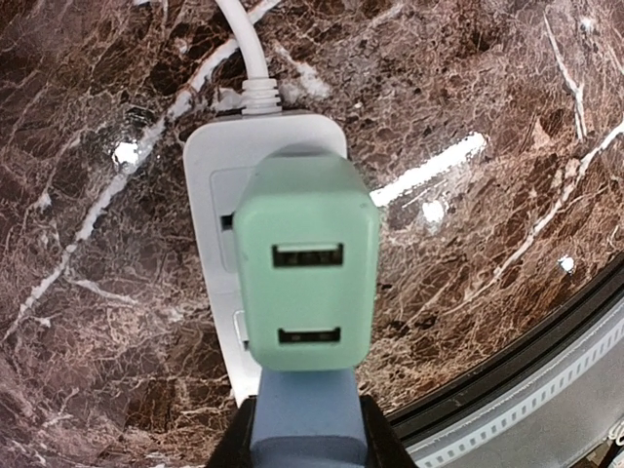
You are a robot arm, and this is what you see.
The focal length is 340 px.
Estimate how far from the lens the spot at x=175, y=133 is.
(A) 220mm
(B) 117mm
Answer: (B)
distance from camera to the spot at x=364, y=100?
(A) 577mm
(B) 120mm
(C) 1263mm
(D) 263mm
Answer: (B)
The spot at x=438, y=405 — depth?
(A) 110mm
(B) 201mm
Answer: (B)
camera to the spot at x=218, y=73 distance pls
(A) 41mm
(B) 110mm
(C) 180mm
(D) 68mm
Answer: (B)
How far is the spot at x=503, y=250 from where the picture was taken?
(A) 33mm
(B) 156mm
(C) 15mm
(D) 72mm
Answer: (B)
